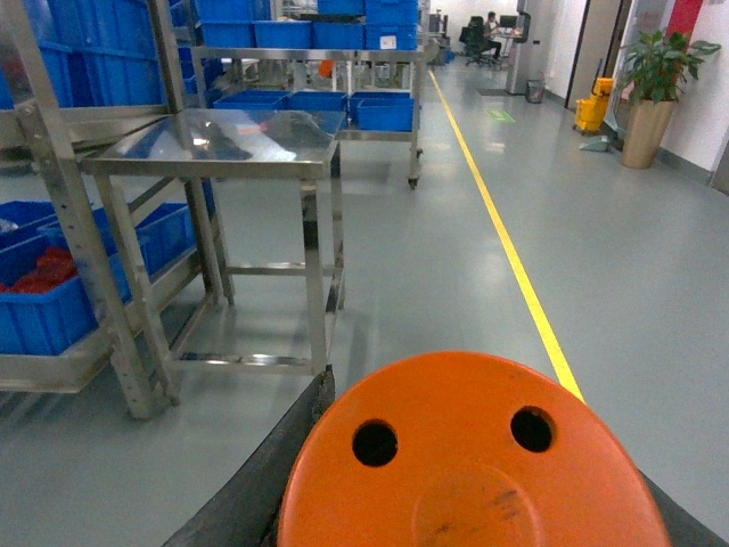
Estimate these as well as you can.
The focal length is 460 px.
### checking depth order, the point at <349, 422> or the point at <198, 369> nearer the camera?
Going with the point at <349, 422>.

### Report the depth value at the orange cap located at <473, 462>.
Somewhere near 7.3 cm.

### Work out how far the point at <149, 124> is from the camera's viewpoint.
Roughly 135.9 cm.

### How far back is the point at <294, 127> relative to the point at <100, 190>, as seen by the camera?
Estimated 28.6 cm.

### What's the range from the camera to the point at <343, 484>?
Its depth is about 7.3 cm.

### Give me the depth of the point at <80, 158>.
Roughly 108.4 cm.

